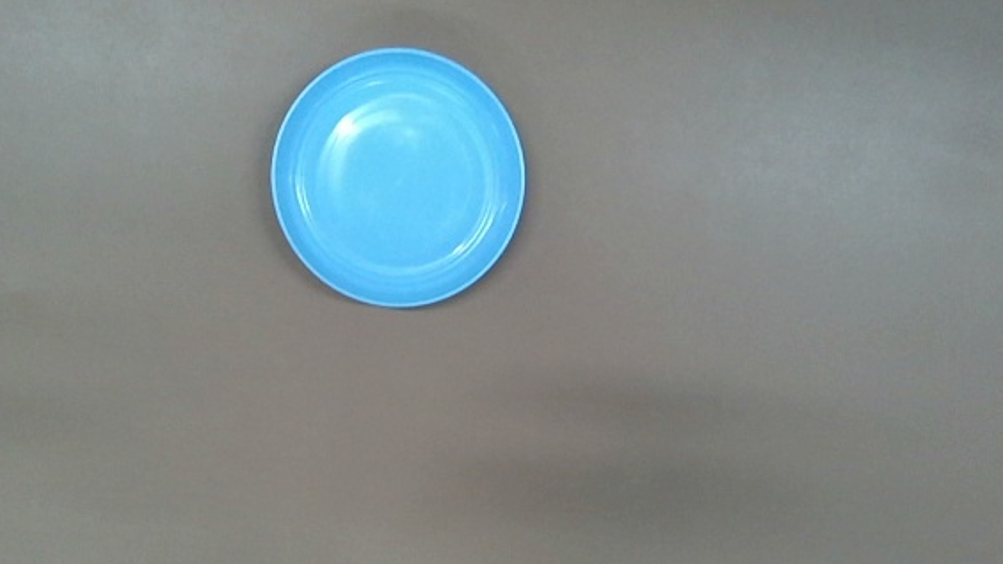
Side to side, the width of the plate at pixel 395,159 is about 19.9 cm.
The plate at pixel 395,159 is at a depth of 55.4 cm.
